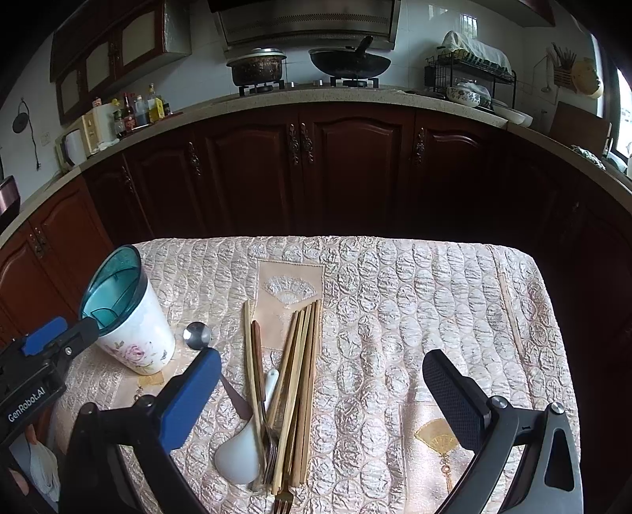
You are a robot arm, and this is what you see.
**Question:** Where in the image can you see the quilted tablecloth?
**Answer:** <395, 316>

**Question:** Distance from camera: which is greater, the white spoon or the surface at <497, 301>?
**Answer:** the surface at <497, 301>

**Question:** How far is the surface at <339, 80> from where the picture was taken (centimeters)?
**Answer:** 79.8 cm

